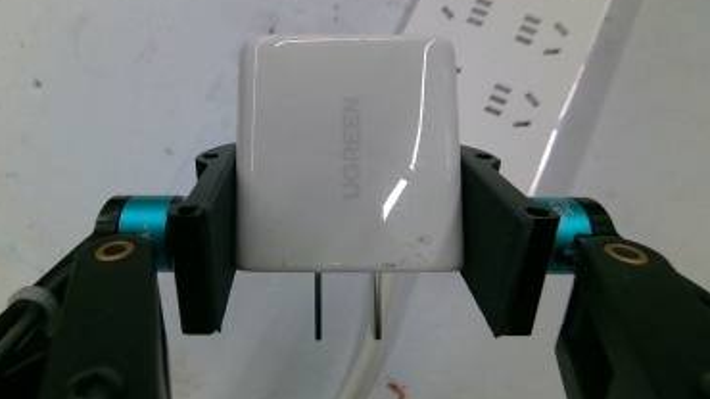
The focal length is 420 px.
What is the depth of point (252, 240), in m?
0.092
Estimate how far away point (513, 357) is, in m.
0.188
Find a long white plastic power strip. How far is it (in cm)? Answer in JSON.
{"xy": [530, 2], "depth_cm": 20.8}
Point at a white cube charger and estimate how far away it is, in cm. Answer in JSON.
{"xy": [348, 146], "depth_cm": 9.2}
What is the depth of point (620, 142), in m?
0.212
